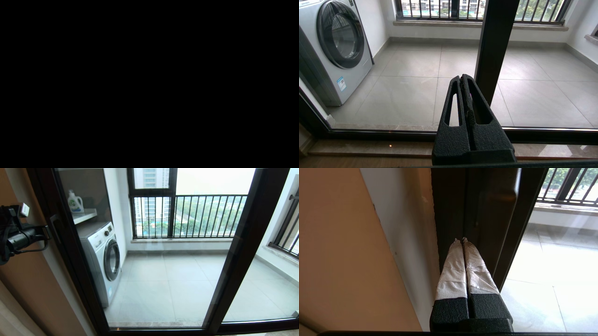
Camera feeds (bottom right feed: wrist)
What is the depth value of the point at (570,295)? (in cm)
115.2cm, roughly.

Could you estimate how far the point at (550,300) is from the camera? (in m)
About 1.133m.

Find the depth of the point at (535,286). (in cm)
Estimated at 121.3cm.

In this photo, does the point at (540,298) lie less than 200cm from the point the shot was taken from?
Yes.

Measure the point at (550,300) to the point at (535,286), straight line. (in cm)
About 13.4cm.

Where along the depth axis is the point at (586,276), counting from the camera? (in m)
About 1.264m.

